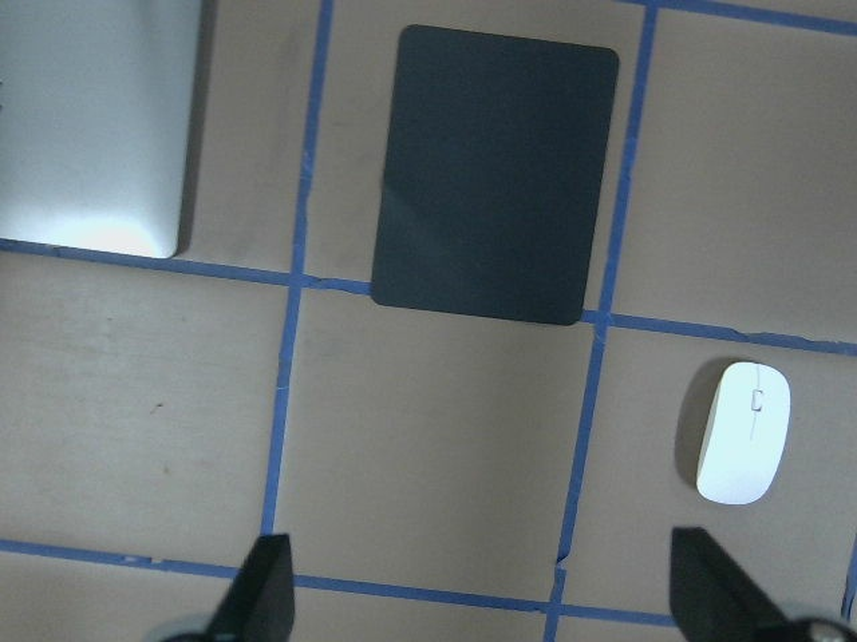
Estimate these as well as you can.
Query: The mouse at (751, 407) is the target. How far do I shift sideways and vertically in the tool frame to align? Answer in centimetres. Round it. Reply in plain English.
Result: The in-plane displacement from the gripper axis to the mouse at (751, 407) amounts to 23 cm right and 4 cm down.
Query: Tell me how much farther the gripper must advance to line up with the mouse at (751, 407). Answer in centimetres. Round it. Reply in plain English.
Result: The forward offset of the mouse at (751, 407) from the gripper's fingertips along the gripper's pointing direction is 31 cm.
